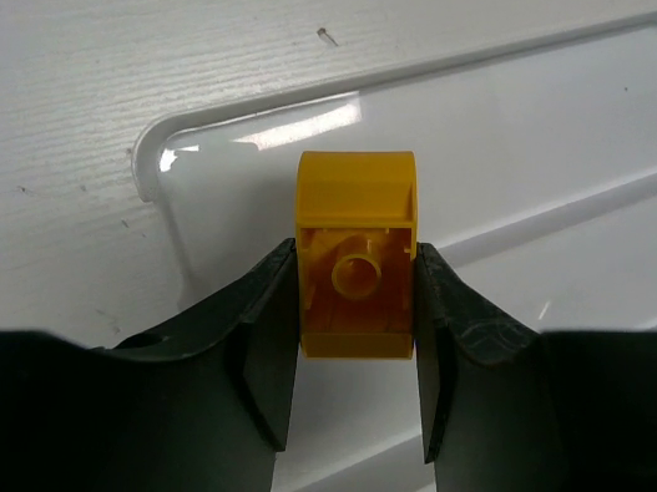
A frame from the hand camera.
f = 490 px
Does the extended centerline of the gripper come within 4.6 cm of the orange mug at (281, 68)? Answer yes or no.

I can't tell, because I don't see any orange mug.

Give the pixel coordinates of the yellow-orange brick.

(358, 187)

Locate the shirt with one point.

No shirt in view, so I can't say.

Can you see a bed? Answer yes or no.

no

